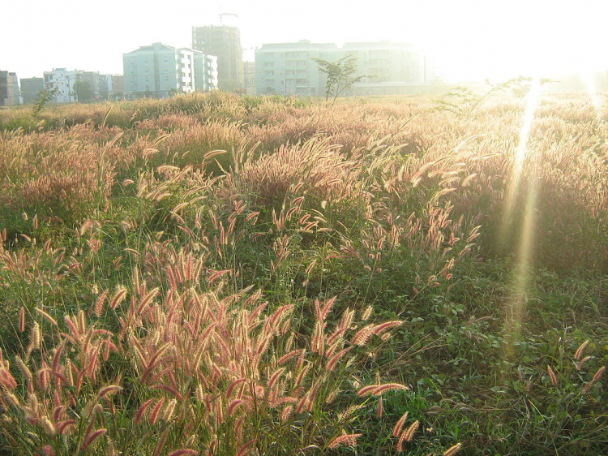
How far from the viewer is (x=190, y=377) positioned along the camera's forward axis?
4.31 feet

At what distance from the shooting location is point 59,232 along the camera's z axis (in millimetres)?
4168

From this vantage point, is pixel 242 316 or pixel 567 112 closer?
pixel 242 316

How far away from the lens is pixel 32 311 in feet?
7.77

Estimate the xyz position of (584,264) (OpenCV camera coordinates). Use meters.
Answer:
(1.83, 0.24, 3.30)

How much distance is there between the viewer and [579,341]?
2.36 meters

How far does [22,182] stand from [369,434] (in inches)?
186

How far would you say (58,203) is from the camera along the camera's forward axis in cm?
436

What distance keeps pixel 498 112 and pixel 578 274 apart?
12217mm

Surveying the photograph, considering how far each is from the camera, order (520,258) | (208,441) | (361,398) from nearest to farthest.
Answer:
(208,441) < (361,398) < (520,258)

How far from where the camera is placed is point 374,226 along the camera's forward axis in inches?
132

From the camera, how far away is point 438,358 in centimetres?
241

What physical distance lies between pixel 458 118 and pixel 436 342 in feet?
32.9

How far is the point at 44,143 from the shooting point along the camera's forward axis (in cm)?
689

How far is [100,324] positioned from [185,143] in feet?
16.3

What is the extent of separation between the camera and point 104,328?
238cm

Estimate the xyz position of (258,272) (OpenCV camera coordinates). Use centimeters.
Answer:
(-29, 28, 322)

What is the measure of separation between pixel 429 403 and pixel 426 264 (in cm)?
104

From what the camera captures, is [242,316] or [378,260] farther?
[378,260]

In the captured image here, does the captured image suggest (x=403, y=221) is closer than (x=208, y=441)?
No

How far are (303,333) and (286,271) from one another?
37 centimetres

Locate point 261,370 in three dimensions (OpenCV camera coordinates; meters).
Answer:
(-0.16, 0.54, 1.92)

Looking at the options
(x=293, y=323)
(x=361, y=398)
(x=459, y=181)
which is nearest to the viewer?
(x=361, y=398)
